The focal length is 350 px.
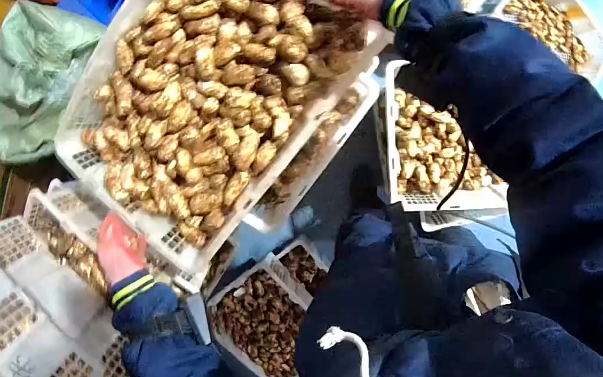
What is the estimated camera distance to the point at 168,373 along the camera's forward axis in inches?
13.59

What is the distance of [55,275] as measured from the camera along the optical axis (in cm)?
50.3

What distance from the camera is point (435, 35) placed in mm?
305

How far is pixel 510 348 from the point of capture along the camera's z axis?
0.552ft

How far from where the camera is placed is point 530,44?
0.236m

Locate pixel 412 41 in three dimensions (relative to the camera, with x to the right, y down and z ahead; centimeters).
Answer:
(11.0, -15.4, 32.9)

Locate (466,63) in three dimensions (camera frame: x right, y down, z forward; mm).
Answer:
(144, -115, 276)

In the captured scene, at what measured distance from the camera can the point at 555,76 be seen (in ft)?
0.719

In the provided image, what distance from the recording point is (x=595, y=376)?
10.8cm

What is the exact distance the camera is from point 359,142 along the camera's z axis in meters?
1.256

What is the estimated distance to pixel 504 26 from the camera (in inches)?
9.84

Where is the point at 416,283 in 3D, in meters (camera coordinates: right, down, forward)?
(0.156, 0.131, 0.453)
